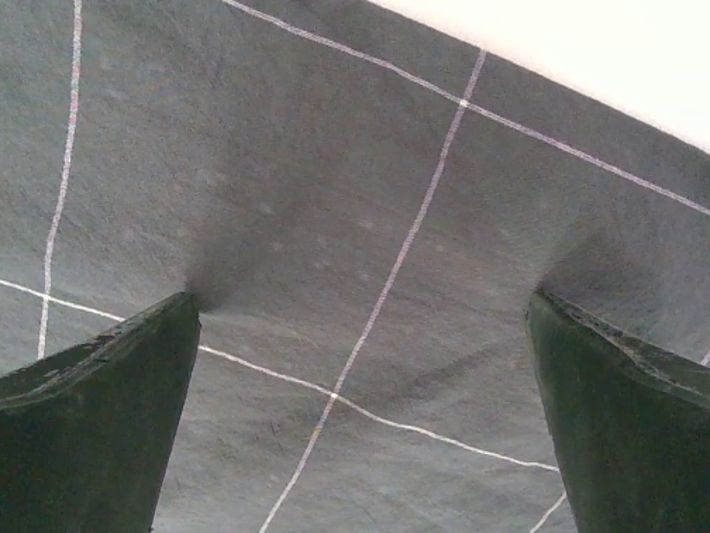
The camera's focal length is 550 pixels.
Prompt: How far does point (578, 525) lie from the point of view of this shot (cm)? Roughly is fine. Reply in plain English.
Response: Along the camera's viewing axis, point (578, 525) is 12 cm out.

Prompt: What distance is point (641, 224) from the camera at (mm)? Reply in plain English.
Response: Point (641, 224) has a depth from the camera of 138 mm.

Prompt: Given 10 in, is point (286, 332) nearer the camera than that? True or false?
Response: true

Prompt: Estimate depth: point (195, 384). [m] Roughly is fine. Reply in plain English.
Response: Point (195, 384) sits 0.17 m from the camera.

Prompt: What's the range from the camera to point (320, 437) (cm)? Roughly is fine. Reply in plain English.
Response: The estimated depth of point (320, 437) from the camera is 18 cm.

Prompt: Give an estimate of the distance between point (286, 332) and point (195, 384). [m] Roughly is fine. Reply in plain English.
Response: The distance separating point (286, 332) and point (195, 384) is roughly 0.04 m.

